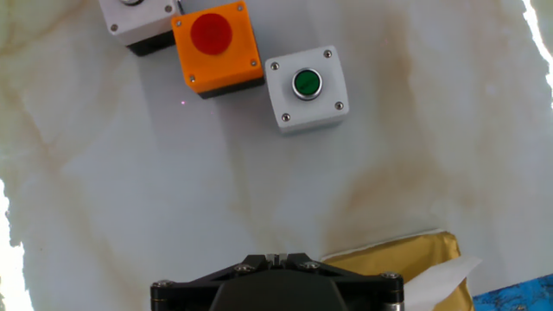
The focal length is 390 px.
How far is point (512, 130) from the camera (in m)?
0.44
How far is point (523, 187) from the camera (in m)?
0.43
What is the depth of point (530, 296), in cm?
42.9
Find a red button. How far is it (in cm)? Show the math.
Position in the image: (212, 30)
Edges: (190, 34), (232, 34)
Apparent span = 232 - 190 = 42 px
Actual span ≈ 4.0 cm
Distance from the camera = focal length · actual span / apparent span = 390 · 4.0 / 42 = 37.1 cm
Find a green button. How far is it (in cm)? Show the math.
Position in the image: (306, 81)
Edges: (294, 82), (320, 82)
Apparent span = 320 - 294 = 26 px
Actual span ≈ 2.4 cm
Distance from the camera = focal length · actual span / apparent span = 390 · 2.4 / 26 = 36.0 cm
